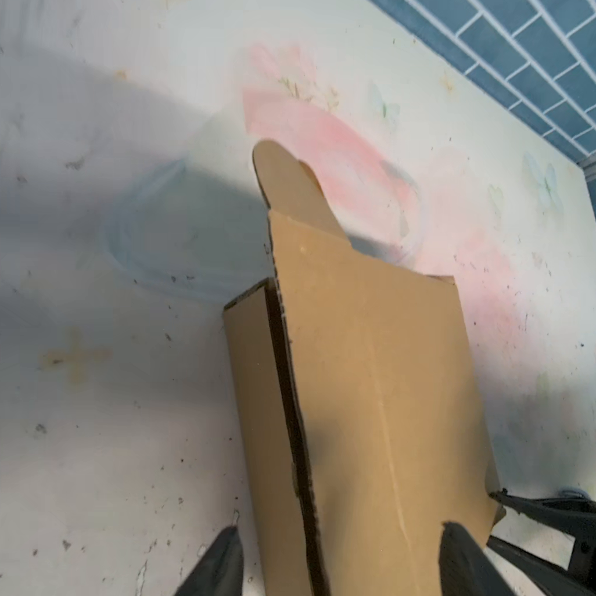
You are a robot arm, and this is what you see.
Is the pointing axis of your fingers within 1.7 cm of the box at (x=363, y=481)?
Nope.
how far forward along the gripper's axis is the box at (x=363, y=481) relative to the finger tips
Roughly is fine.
~0.04 m.
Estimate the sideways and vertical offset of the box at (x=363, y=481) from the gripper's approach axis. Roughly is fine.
Right: 0.01 m, down: 0.03 m.
